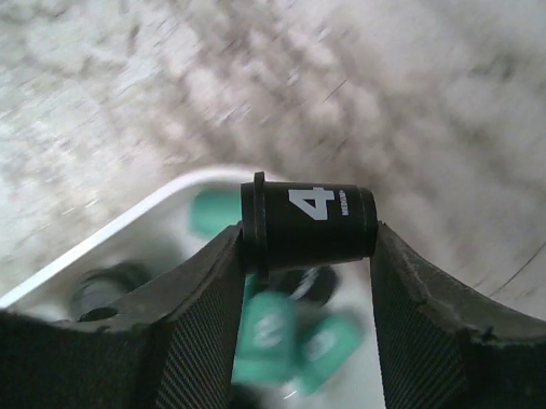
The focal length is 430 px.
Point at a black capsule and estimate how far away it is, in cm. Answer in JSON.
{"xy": [308, 230], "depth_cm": 14.1}
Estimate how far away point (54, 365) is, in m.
0.043
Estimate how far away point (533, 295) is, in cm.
27.6
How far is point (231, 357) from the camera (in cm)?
11.8
